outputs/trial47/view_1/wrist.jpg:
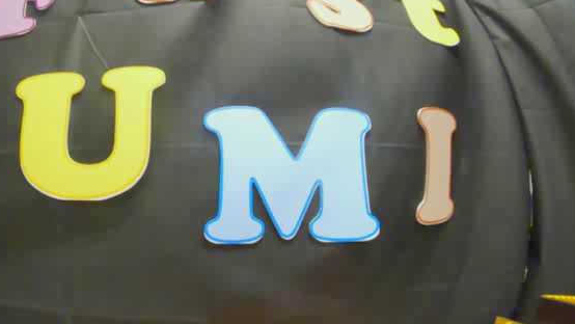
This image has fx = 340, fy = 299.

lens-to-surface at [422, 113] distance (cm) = 88.7
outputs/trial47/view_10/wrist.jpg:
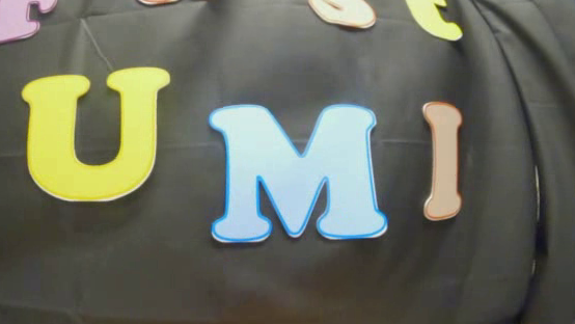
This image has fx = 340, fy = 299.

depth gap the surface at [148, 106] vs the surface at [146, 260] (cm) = 10.8
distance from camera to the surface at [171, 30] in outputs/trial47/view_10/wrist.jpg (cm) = 83.9
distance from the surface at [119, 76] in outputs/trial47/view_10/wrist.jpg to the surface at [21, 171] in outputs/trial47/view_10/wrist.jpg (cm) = 37.3
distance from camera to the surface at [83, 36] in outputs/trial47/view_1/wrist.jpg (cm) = 75.3
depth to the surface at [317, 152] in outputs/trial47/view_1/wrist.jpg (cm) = 78.0
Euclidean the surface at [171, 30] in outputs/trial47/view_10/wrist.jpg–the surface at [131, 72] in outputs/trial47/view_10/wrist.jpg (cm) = 20.1
